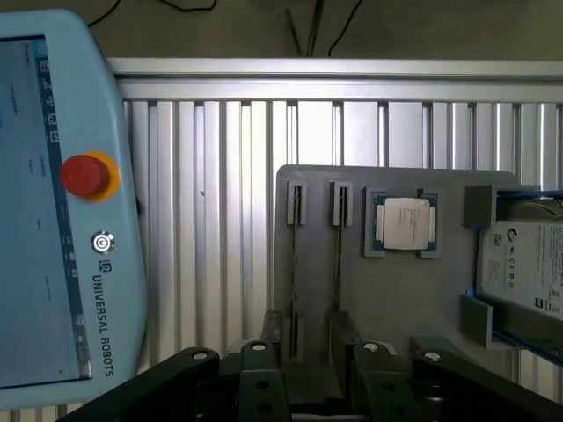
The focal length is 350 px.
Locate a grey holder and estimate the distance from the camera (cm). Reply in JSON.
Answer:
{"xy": [396, 300], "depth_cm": 29.4}

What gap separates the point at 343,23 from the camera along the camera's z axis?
1.158 metres

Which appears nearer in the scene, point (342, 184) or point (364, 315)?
point (342, 184)

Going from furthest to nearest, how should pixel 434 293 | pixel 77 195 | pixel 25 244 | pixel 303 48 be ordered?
pixel 303 48, pixel 434 293, pixel 25 244, pixel 77 195

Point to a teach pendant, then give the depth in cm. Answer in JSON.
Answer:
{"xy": [62, 202], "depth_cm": 25.9}

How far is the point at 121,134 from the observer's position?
258 millimetres

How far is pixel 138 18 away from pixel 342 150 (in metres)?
1.173

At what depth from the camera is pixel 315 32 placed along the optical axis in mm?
1154

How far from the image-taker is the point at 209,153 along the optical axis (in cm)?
30.0

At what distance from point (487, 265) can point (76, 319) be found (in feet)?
1.075

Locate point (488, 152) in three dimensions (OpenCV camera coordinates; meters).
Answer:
(0.184, -0.055, 0.304)

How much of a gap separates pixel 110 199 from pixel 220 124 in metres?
0.109

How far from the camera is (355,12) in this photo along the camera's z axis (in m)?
1.160

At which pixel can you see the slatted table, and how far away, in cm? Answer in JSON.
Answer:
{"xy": [221, 221], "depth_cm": 30.2}

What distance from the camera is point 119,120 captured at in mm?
258

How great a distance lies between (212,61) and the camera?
0.297 meters

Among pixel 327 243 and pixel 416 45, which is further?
pixel 416 45

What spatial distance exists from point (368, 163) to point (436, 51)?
1.102 meters

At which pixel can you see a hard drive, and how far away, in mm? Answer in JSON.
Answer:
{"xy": [528, 265], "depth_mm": 234}

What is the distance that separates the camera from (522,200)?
24.3 centimetres

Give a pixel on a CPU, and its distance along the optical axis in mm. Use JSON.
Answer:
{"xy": [405, 222], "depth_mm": 281}

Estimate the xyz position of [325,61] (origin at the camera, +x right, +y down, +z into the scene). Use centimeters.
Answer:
(3.8, -13.4, 30.0)
